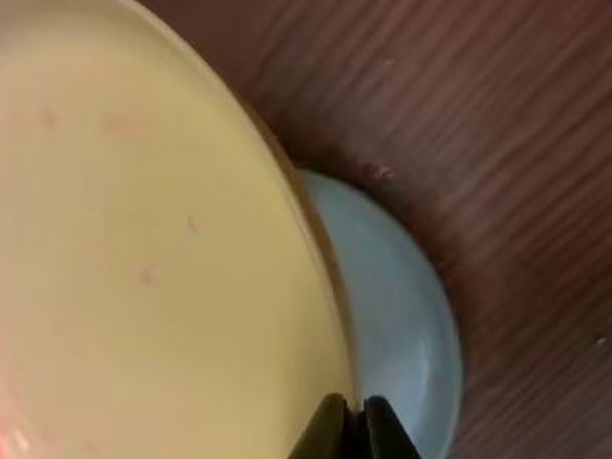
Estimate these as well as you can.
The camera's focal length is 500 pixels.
Could you tell me how far apart pixel column 295, row 28 and pixel column 608, row 435 really are?
9.2 inches.
i need the depth for pixel column 295, row 28
9.5 inches.
Distance between pixel column 524, row 154 and pixel column 42, row 342 please
7.7 inches.
is pixel column 524, row 154 closer than 15 inches to the camera
Yes.
